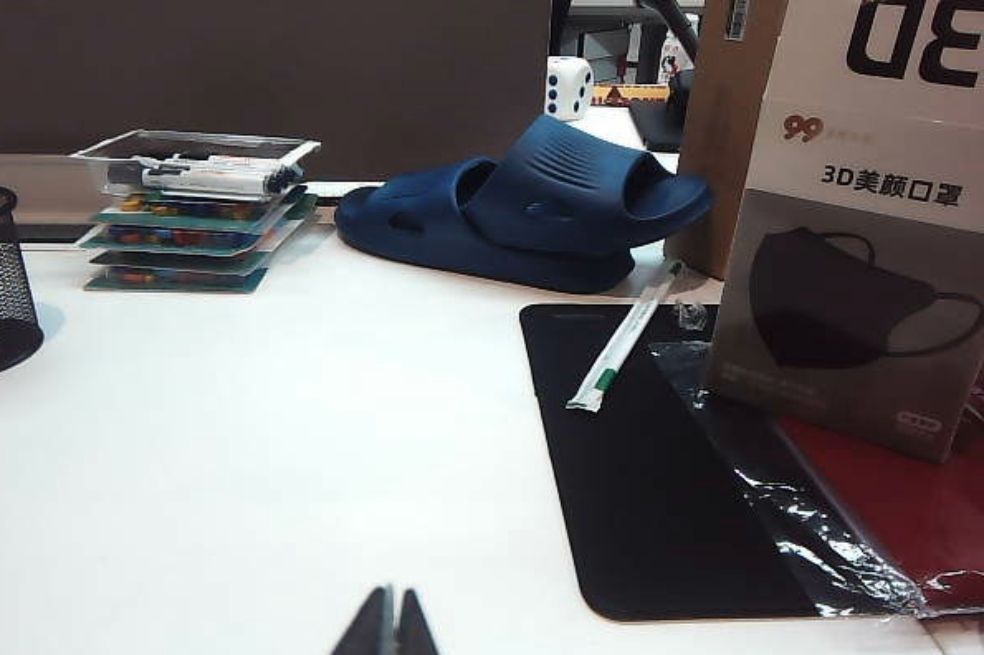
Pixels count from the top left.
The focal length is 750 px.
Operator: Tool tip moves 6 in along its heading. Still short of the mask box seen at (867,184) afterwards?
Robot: yep
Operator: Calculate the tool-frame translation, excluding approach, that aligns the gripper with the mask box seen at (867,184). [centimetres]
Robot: right by 18.9, then down by 4.9
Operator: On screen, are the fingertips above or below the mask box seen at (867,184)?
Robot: below
